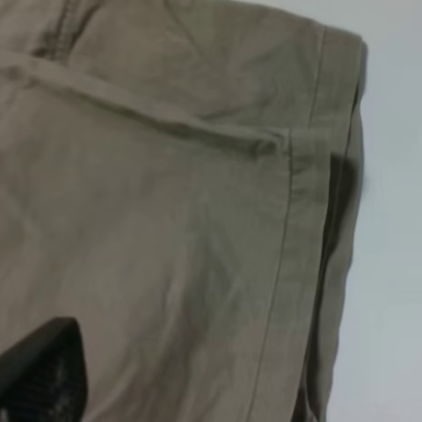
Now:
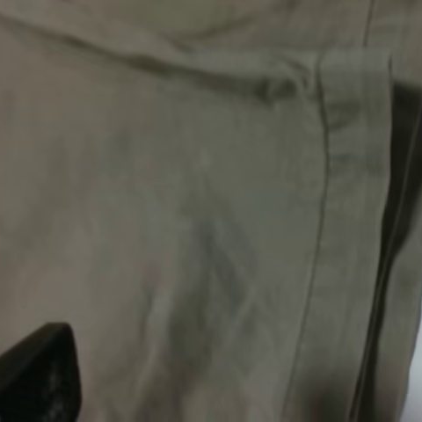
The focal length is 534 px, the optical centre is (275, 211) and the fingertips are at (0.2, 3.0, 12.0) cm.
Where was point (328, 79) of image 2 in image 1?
[296, 142]
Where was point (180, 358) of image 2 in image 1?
[189, 324]
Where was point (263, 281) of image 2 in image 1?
[244, 274]
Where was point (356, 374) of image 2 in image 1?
[307, 332]
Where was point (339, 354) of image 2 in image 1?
[296, 321]
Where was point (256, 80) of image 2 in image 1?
[252, 141]
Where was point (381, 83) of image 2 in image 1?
[325, 145]
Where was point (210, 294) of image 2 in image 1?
[209, 283]
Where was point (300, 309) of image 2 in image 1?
[270, 290]
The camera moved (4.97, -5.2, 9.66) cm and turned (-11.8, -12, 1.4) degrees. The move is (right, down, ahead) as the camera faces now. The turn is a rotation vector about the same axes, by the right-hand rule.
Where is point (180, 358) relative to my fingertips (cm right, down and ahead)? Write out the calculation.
In image 1: (189, 324)
Lens distortion: small
Without the rotation = (189, 324) rotated by (11.8, 12, -1.4) degrees = (304, 212)
Shift in y = 212 - 358 = -146 px
Pixels from centre = 212 - 211 = 1 px
Depth = (focal length * move down - pixels from centre * move ahead) / shift = (534 * (-5.2) - 1 * 9.66) / (-146) = (-2776.8 - 9.66) / (-146) = -2786.46 / (-146) = 19.1 cm
Right of the camera = (x - centre x) * depth / focal length = (180 - 275) * 19.1 / 534 = -3.4 cm
Down from the camera = (y - centre y) * depth / focal length = (358 - 211) * 19.1 / 534 = 5.3 cm
Offset = (right, down, depth) - fingertips = (-3.4, 5.3, 19.1) - (0.2, 3.0, 12.0) = (-3.6, 2.3, 7.1) cm
Would the fingertips close on that exact spot? no
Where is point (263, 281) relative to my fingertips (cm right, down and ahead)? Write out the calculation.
In image 1: (244, 274)
Lens distortion: small
Without the rotation = (244, 274) rotated by (11.8, 12, -1.4) degrees = (357, 163)
Shift in y = 163 - 281 = -118 px
Pixels from centre = 163 - 211 = -48 px
Depth = (focal length * move down - pixels from centre * move ahead) / shift = (534 * (-5.2) - (-48) * 9.66) / (-118) = (-2776.8 - (-463.68)) / (-118) = -2313.12 / (-118) = 19.6 cm
Right of the camera = (x - centre x) * depth / focal length = (263 - 275) * 19.6 / 534 = -0.4 cm
Down from the camera = (y - centre y) * depth / focal length = (281 - 211) * 19.6 / 534 = 2.6 cm
Offset = (right, down, depth) - fingertips = (-0.4, 2.6, 19.6) - (0.2, 3.0, 12.0) = (-0.6, -0.4, 7.6) cm
Would the fingertips close on that exact spot? no
